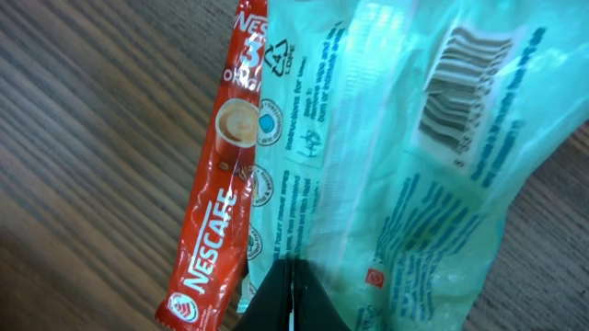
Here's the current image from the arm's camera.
Q: Depth of the spot at pixel x=226, y=116 from the viewer?
A: 4.0 in
Q: Give the depth of the spot at pixel x=317, y=256 relative to the camera.
A: 3.6 in
Q: depth check: the spot at pixel x=129, y=176 beyond the spot at pixel x=383, y=298? Return a boolean.
A: true
Q: Kindly provide the distance between the spot at pixel x=129, y=176 and the spot at pixel x=317, y=256.
A: 3.6 in
Q: I want to know how far the spot at pixel x=346, y=74 is from the camera.
A: 3.2 in
Q: Compared with the spot at pixel x=254, y=206, is the spot at pixel x=39, y=167 closer to the camera? Return a boolean.
A: false
